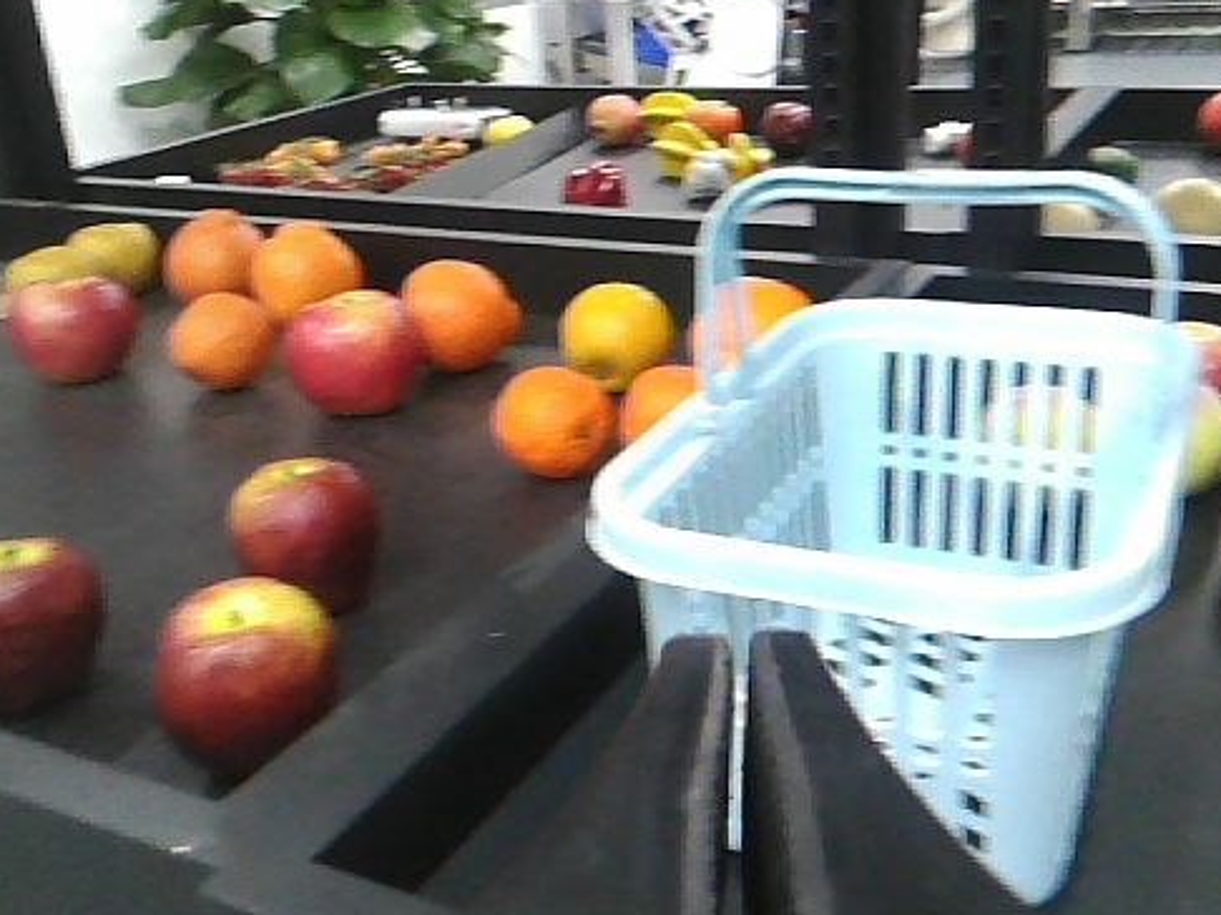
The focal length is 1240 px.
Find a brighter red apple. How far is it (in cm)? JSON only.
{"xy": [302, 516], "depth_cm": 64.5}
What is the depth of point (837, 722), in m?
0.098
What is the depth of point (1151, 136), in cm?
163.9
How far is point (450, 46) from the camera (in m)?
2.933
